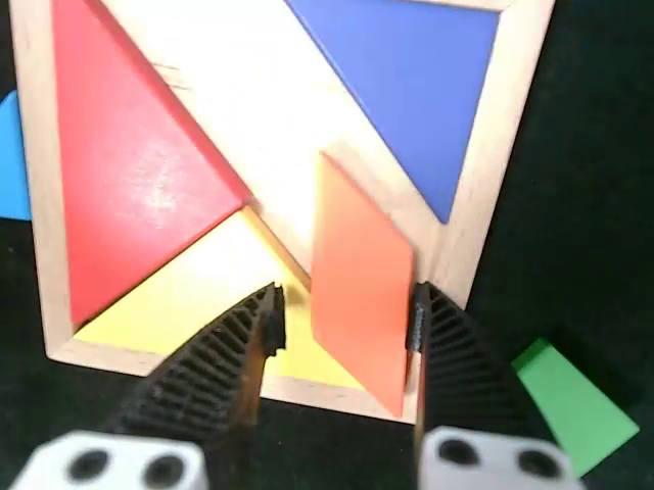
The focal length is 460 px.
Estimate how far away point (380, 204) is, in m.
0.123
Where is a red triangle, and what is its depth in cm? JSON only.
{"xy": [134, 184], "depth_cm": 12.2}
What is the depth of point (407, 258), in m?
0.124
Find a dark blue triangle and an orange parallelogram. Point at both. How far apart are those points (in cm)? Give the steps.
Dark blue triangle: at (409, 83), depth ≈ 10.9 cm
Orange parallelogram: at (363, 287), depth ≈ 12.9 cm
Offset in the image plane ≈ 5.1 cm
Depth offset = 12.9 - 10.9 = 2.0 cm
Total distance = sqrt(offset in the image plane^2 + depth offset^2) = sqrt(5.1^2 + 2.0^2) = 5.5 cm
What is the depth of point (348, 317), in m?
0.133
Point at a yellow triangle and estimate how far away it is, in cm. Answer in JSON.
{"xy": [195, 311], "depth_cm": 13.7}
